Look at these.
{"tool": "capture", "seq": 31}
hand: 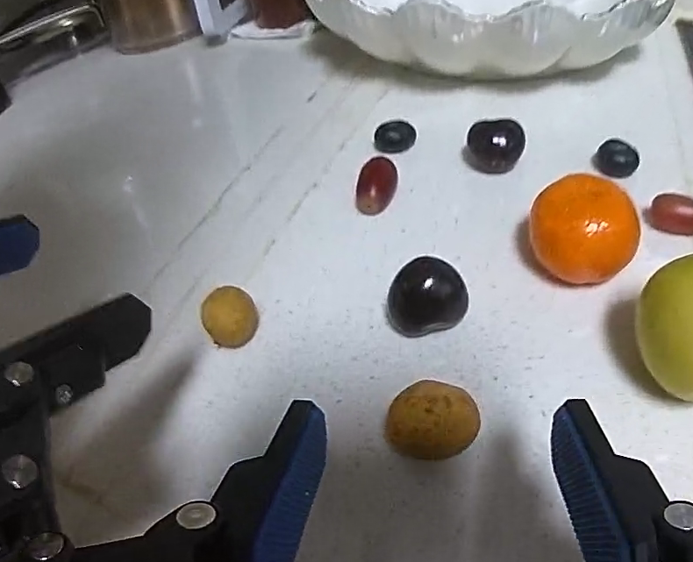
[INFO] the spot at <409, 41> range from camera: 11.5 inches.
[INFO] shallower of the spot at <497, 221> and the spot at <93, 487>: The spot at <93, 487>.
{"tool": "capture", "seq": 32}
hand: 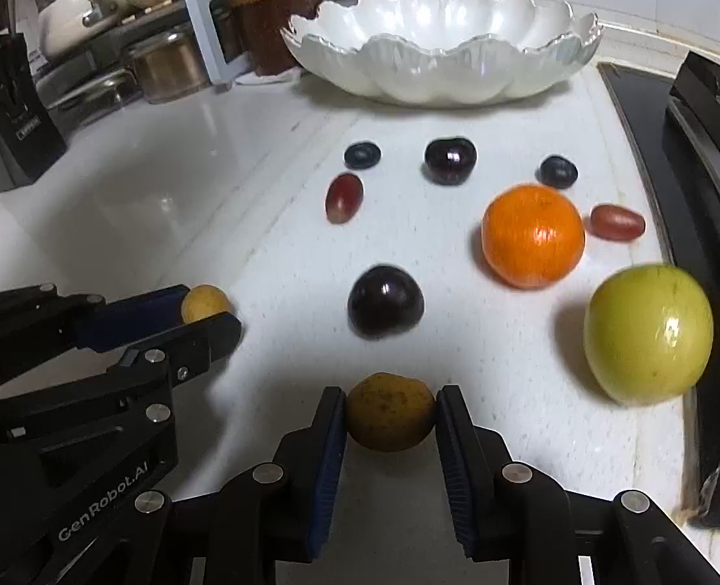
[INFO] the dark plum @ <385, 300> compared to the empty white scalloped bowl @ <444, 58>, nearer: The dark plum.
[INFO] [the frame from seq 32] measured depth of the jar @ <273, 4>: 12.9 inches.
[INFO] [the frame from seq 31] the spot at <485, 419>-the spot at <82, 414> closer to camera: The spot at <485, 419>.
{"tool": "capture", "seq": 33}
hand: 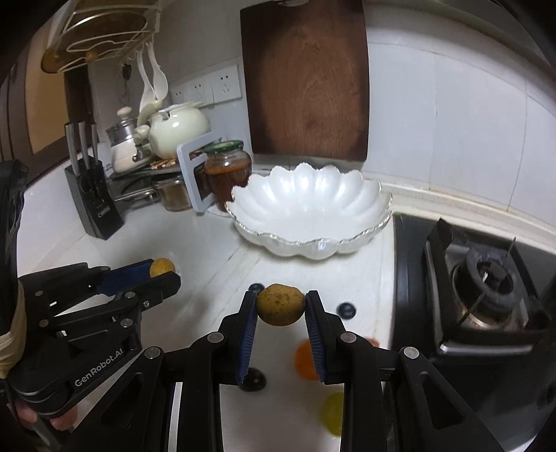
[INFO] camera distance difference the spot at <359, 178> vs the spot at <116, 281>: 11.4 inches.
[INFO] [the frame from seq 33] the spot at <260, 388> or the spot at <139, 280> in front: The spot at <139, 280>.
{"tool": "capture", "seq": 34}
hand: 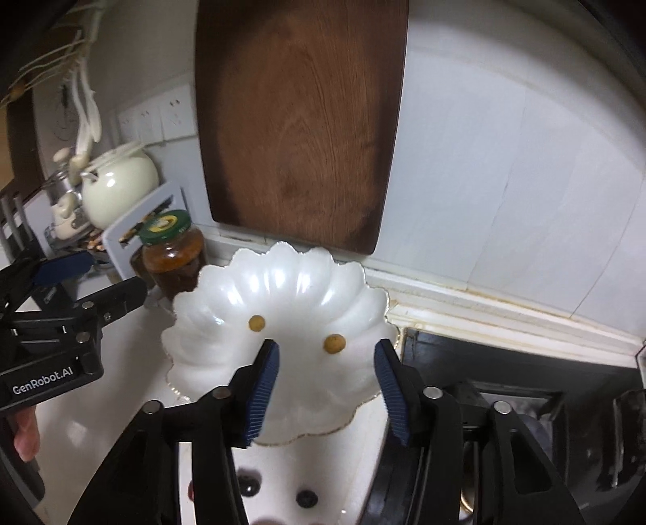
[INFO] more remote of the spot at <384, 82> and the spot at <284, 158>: The spot at <284, 158>.
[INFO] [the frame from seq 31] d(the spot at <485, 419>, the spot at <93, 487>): 5.7 inches.
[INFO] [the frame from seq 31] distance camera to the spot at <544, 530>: 5.5 inches.
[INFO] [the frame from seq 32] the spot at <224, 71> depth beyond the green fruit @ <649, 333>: 11.4 inches.
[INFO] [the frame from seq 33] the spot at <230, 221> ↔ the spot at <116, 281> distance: 12.6 inches.
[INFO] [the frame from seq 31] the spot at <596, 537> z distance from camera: 3.0 inches.
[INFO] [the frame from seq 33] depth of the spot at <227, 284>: 11.7 inches.
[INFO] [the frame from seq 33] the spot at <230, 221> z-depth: 17.1 inches.
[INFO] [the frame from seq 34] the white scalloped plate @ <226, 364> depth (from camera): 11.5 inches.
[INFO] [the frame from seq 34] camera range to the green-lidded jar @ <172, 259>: 11.4 inches.
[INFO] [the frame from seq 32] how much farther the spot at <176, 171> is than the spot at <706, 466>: 7.9 inches.
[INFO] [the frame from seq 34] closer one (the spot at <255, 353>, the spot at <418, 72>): The spot at <418, 72>.
